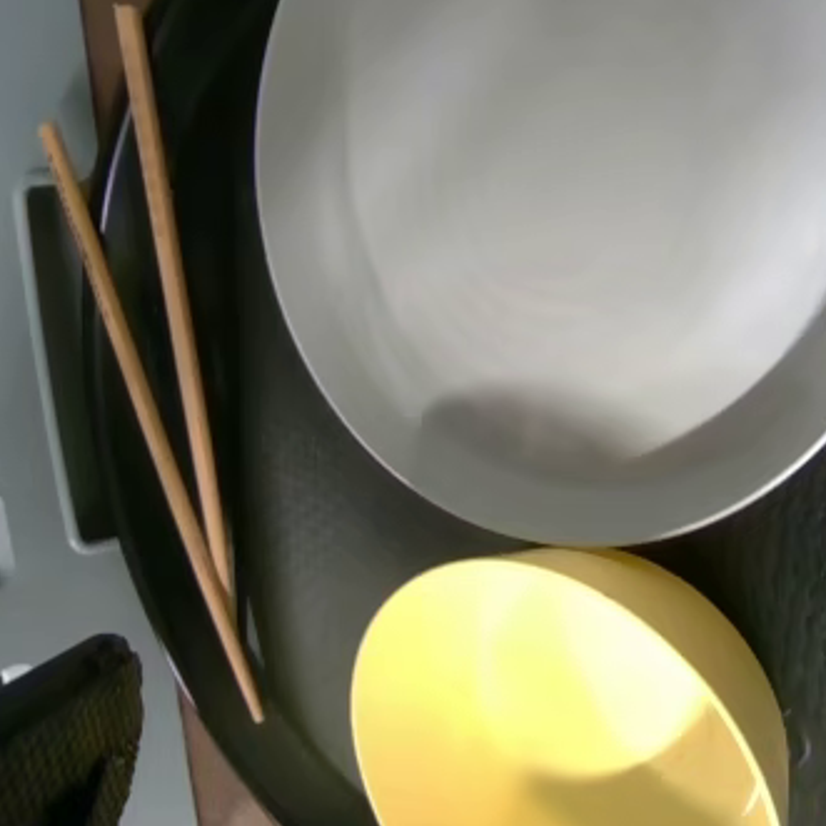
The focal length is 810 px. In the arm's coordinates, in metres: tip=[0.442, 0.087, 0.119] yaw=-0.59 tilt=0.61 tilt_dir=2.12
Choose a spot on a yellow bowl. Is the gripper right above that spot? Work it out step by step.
Yellow bowl: pixel (565, 707)
Going straight down, the gripper lands at: (746, 470)
Gap right in the image: about -0.052 m
Gap up in the image: about -0.086 m
Image right, in the arm's axes = (cos(yaw), sin(yaw)) = (cos(-0.59), sin(-0.59)) = (0.831, -0.556)
Image up, in the arm's axes = (-sin(yaw), cos(yaw)) = (0.556, 0.831)
Move = gap right * image right + gap up * image up = -0.052 * (0.831, -0.556) + (-0.086) * (0.556, 0.831) = (-0.091, -0.043) m
New position = tip + move = (0.442, 0.087) + (-0.091, -0.043) = (0.351, 0.044) m
Distance to move = sqrt((-0.091)^2 + (-0.043)^2) = 0.101 m
Lined up (within 0.02 m)? 0.101 >= 0.02, so no
